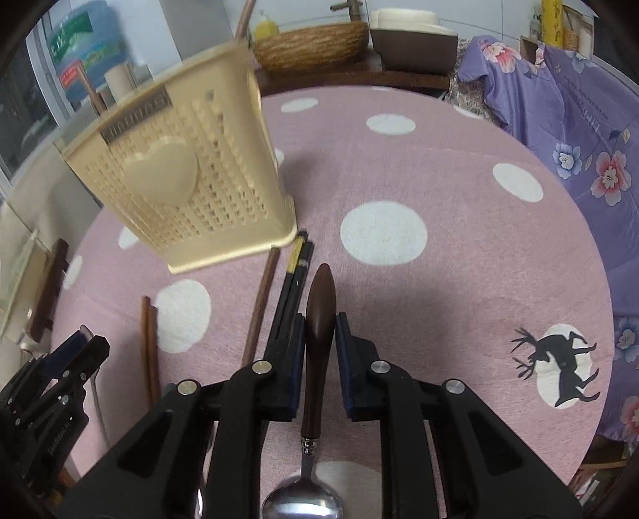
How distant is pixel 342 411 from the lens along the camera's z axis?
12.5 centimetres

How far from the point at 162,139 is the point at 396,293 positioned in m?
0.177

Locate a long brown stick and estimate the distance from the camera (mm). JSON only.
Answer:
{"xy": [262, 308], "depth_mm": 171}

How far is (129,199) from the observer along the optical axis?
0.131m

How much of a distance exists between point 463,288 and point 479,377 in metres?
0.065

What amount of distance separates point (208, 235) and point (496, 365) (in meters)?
0.229

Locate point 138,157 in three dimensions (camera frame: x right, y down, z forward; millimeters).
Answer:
(-109, -60, 108)

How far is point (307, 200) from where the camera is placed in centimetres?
23.0

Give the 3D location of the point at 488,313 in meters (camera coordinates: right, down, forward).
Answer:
(0.118, 0.038, 0.139)

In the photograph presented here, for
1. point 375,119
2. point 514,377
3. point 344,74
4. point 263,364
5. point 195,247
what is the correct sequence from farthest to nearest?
1. point 344,74
2. point 375,119
3. point 195,247
4. point 514,377
5. point 263,364

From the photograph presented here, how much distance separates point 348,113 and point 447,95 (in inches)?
15.47

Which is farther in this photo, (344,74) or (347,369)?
(344,74)

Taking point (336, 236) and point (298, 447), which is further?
point (336, 236)

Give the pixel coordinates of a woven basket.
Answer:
(312, 44)

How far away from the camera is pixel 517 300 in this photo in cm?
13.7

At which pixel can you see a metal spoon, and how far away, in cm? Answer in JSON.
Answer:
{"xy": [318, 319], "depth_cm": 11.6}

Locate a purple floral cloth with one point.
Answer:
[579, 120]

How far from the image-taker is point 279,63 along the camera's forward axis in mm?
540

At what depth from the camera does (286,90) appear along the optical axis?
0.559m

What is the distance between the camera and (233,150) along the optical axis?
0.414 feet

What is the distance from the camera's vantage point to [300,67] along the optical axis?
54.5 cm
